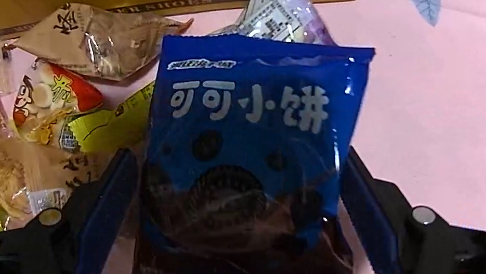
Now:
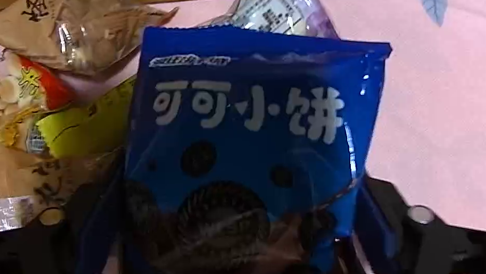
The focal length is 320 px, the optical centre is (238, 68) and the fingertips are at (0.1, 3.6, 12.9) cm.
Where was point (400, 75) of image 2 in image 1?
[396, 73]
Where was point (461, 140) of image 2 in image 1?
[454, 131]
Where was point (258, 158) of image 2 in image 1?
[257, 146]
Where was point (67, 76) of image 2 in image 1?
[97, 81]
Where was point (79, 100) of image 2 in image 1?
[108, 102]
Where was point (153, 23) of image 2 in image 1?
[171, 33]
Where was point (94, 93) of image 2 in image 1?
[121, 96]
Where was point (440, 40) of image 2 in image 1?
[434, 40]
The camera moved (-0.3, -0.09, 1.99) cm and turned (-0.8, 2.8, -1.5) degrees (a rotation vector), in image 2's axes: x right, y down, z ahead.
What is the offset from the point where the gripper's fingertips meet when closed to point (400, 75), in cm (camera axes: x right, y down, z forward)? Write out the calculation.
Same point in image 1: (396, 73)
Lens distortion: large, but it has little effect on this depth
Corrected for the turn = (396, 73) rotated by (0.8, -2.8, 1.5) degrees = (377, 72)
Disparity in x = 377 - 400 = -23 px
Pixels from centre = 377 - 238 = 139 px
Depth = (focal length * move right - pixels from centre * move ahead) / disparity = (320 * (-0.3) - 139 * 1.99) / (-23) = (-96 - 276.61) / (-23) = -372.61 / (-23) = 16.2 cm
Right of the camera: about 9.0 cm
Down from the camera: about 0.4 cm
From the fingertips = (right, down, depth) - fingertips = (9.0, 0.4, 16.2) - (0.1, 3.6, 12.9) = (8.9, -3.2, 3.3) cm
Between the fingers? no
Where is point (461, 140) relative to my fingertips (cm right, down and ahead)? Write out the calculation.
Same point in image 1: (454, 131)
Lens distortion: too large to triangulate
Depth by eye: about 14.0 cm
Right of the camera: about 12.1 cm
Down from the camera: about 3.9 cm
From the fingertips = (right, down, depth) - fingertips = (12.1, 3.9, 14.0) - (0.1, 3.6, 12.9) = (12.0, 0.3, 1.1) cm
Between the fingers? no
